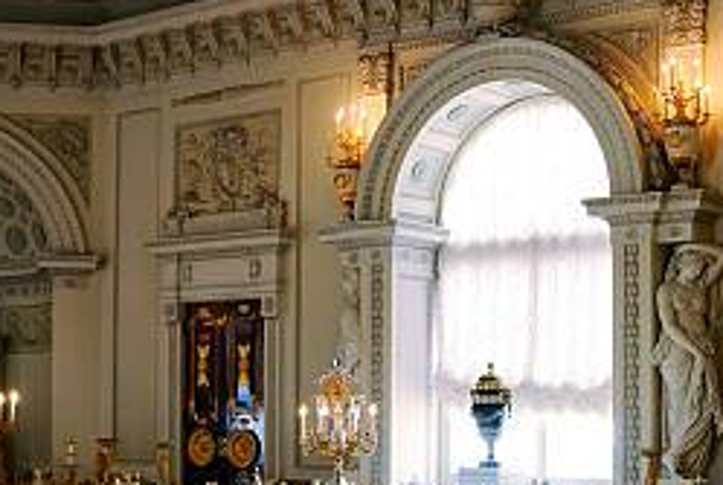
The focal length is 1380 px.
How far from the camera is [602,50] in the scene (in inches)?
441

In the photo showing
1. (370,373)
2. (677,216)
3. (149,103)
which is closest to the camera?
(677,216)

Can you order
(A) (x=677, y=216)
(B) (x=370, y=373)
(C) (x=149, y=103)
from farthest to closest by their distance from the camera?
(C) (x=149, y=103), (B) (x=370, y=373), (A) (x=677, y=216)

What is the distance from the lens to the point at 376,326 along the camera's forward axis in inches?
489

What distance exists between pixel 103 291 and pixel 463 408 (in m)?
4.11

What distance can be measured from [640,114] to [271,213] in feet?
13.4

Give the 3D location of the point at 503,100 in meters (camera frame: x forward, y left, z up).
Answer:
(12.35, -1.27, 1.27)

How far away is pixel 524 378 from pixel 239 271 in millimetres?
2978

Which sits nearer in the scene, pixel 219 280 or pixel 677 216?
pixel 677 216

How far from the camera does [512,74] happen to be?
1155 centimetres

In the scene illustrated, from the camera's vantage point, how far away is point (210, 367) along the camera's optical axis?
1389cm

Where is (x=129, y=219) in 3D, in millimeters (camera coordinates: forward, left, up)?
(14706, 2360, 220)

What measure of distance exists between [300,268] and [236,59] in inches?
88.7

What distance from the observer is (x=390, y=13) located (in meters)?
12.7

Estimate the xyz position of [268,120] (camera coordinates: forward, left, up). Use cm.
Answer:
(1368, 87, 116)

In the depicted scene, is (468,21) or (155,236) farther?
(155,236)

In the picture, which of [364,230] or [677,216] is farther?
[364,230]

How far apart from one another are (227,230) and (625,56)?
14.8 feet

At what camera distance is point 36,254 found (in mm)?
15410

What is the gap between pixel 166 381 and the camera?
14079 mm

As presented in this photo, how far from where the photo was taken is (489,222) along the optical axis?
43.2ft

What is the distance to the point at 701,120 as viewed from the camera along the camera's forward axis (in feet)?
34.0

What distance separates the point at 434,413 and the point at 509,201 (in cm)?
213
